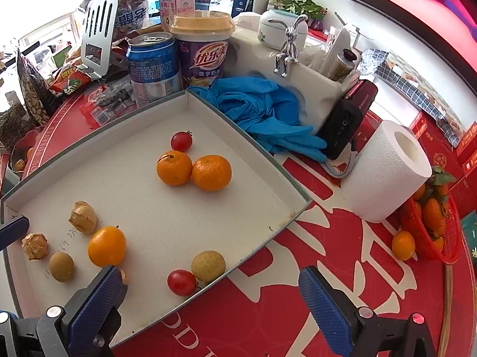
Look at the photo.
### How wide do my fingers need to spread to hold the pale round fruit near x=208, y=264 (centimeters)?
Around 2.7 cm, I'd say.

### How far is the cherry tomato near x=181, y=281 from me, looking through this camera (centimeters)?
That's 15.8 cm.

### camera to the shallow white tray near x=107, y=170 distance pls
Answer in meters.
Estimated at 0.227 m.

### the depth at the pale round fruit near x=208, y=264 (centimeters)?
It's about 16.1 cm away.

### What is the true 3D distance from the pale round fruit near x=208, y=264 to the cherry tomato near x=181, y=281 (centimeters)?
Approximately 2.5 cm.

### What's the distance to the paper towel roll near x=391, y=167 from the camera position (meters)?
The depth is 0.145 m.

